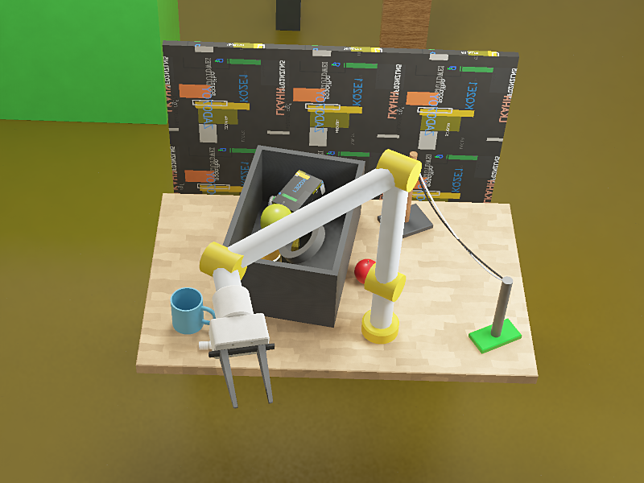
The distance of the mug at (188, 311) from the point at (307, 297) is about 0.26 meters.
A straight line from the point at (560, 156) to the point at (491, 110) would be 1.27 meters long.
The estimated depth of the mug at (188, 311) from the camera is 2.40 meters.
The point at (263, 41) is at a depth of 4.53 meters.
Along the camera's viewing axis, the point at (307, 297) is 2.43 meters out.
